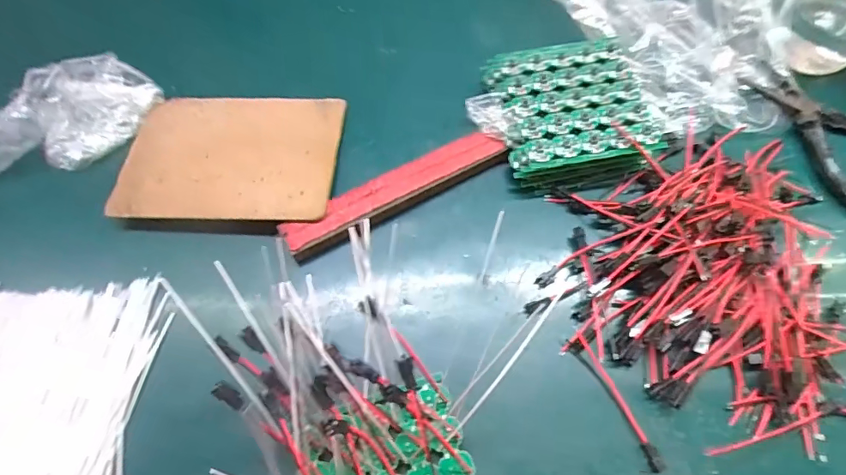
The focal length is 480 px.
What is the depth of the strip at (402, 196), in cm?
38.9
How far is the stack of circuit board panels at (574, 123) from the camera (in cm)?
41.5
